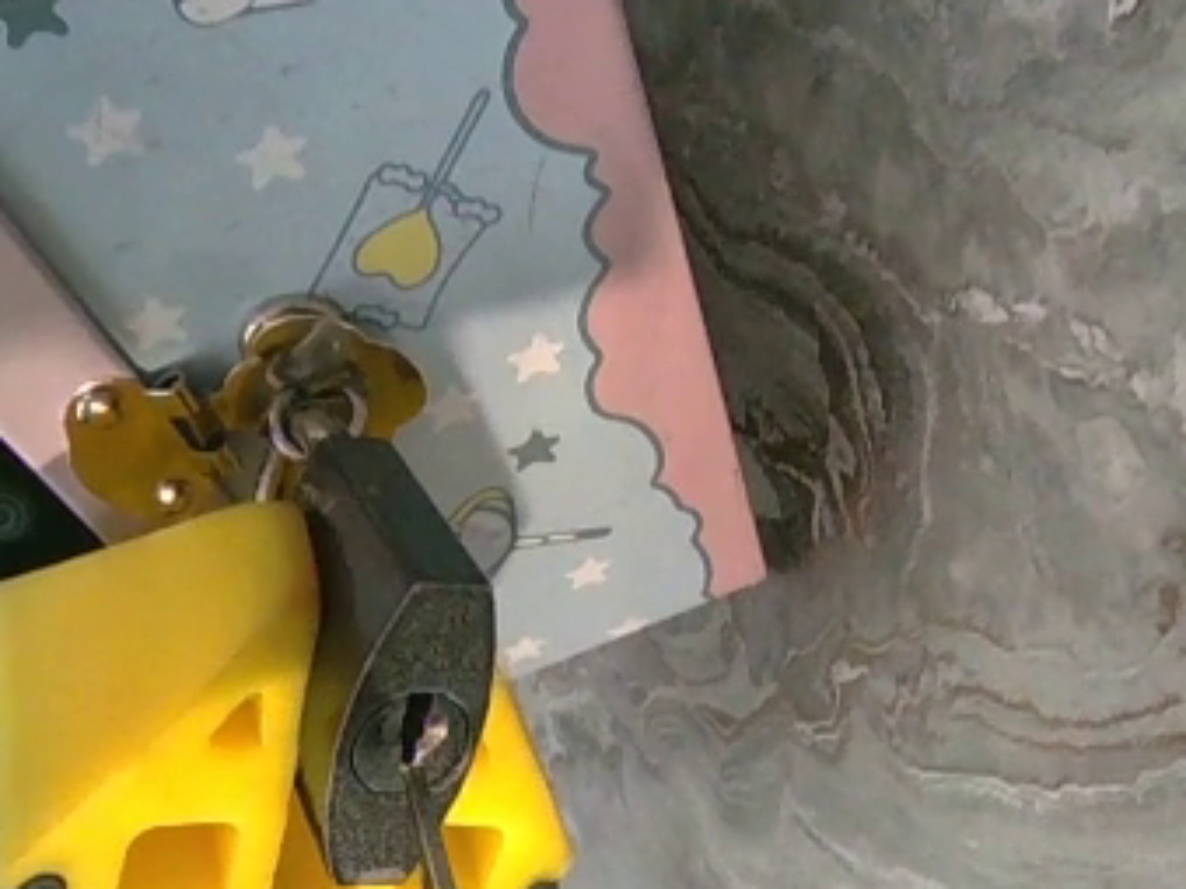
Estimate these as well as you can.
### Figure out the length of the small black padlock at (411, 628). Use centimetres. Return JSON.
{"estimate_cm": 3.9}

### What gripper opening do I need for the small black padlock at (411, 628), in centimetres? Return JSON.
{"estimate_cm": 1.6}

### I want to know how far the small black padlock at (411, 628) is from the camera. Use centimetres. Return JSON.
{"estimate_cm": 11.2}

